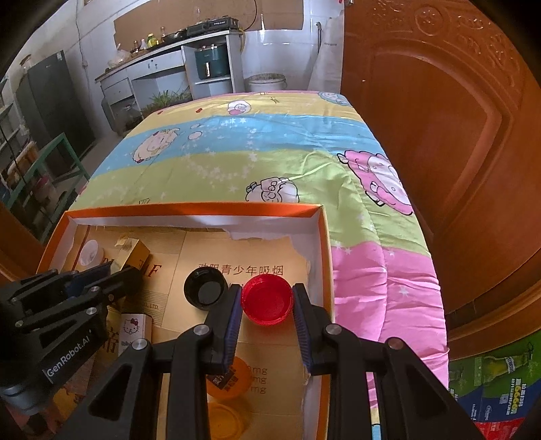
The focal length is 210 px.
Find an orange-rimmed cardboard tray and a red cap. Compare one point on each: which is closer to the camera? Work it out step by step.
Orange-rimmed cardboard tray: at (181, 234), depth ≈ 17.1 cm
Red cap: at (267, 295), depth ≈ 12.4 cm
Comparison: 12.4 < 17.1
Answer: red cap
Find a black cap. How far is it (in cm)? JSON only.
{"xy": [205, 284], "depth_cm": 13.9}
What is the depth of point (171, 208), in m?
0.153
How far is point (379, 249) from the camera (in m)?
0.148
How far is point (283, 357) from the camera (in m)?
0.112
